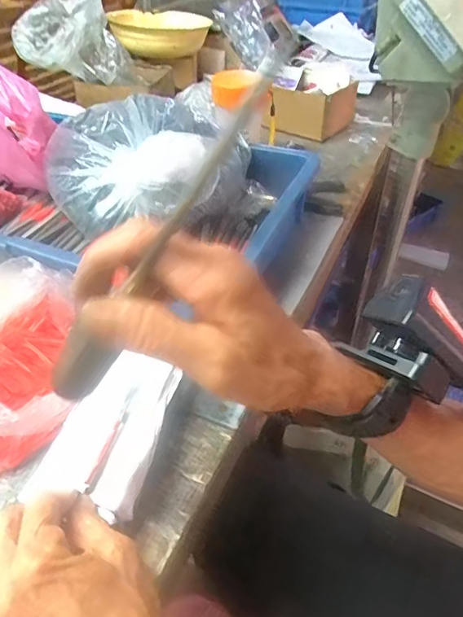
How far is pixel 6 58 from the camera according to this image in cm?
99.5

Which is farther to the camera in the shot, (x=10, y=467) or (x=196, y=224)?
(x=196, y=224)

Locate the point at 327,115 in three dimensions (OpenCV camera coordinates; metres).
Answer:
(0.152, -0.307, 0.757)

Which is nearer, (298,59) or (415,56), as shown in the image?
(415,56)

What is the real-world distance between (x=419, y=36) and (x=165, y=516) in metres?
0.558

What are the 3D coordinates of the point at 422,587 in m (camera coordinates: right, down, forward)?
(0.156, 0.227, 0.388)

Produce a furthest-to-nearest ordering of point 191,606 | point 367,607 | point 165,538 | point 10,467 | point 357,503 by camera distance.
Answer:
1. point 191,606
2. point 357,503
3. point 367,607
4. point 10,467
5. point 165,538

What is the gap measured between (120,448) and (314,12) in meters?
1.527

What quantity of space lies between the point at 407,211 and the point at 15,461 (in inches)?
30.28

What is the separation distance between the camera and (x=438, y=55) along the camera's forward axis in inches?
21.38

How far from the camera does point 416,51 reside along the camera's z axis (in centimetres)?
55.3

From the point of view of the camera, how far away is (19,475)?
13.68 inches

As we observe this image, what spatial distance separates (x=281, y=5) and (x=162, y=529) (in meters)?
1.573

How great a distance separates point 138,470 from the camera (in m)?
0.307

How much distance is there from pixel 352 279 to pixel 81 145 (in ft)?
2.892

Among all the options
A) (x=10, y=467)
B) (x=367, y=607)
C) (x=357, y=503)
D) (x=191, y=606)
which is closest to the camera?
(x=10, y=467)

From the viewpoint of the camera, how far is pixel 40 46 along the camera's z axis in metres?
0.753

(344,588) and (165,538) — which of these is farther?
(344,588)

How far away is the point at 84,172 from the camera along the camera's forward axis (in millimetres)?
436

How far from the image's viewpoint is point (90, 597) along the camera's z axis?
0.209 m

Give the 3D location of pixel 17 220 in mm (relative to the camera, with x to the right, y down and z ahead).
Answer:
(-231, -95, 514)

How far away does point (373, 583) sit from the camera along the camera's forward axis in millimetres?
399

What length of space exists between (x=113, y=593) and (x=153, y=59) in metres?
0.911
